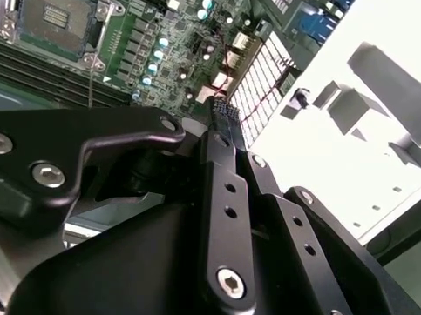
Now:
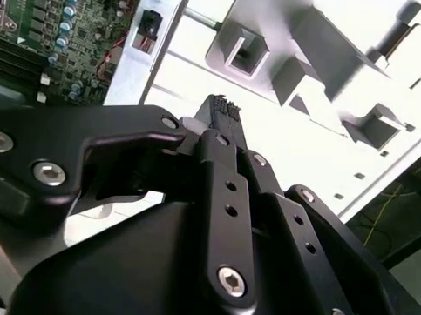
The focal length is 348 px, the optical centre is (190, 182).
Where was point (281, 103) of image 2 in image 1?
[344, 132]
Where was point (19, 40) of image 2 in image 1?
[105, 79]
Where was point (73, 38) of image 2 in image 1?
[156, 77]
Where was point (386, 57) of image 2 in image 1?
out of view
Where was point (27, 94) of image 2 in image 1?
hidden
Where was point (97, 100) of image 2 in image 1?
hidden
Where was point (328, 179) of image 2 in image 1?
[369, 193]
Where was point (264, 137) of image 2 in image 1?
[316, 158]
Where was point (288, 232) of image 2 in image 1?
on the gripper
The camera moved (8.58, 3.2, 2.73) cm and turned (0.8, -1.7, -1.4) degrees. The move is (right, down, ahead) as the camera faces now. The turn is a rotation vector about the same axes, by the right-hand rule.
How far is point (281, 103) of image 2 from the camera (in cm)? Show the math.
Match in image 1: (344, 132)
Lens distortion: small
Corrected for the turn = (344, 132) rotated by (-0.8, 1.7, 1.4) degrees = (357, 140)
Parallax in x = 357 - 281 = 76 px
Pixels from centre = 357 - 190 = 167 px
Depth = (focal length · move right - pixels from centre · move ahead) / parallax = (348 · 8.58 - 167 · 2.73) / 76 = (2985.84 - 455.91) / 76 = 2529.93 / 76 = 33.3 cm
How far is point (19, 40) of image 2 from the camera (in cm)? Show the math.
Match in image 1: (105, 79)
Lens distortion: small
Corrected for the turn = (105, 79) rotated by (-0.8, 1.7, 1.4) degrees = (119, 83)
Parallax in x = 119 - 19 = 100 px
Pixels from centre = 119 - 190 = -71 px
Depth = (focal length · move right - pixels from centre · move ahead) / parallax = (348 · 8.58 - (-71) · 2.73) / 100 = (2985.84 - (-193.83)) / 100 = 3179.67 / 100 = 31.8 cm
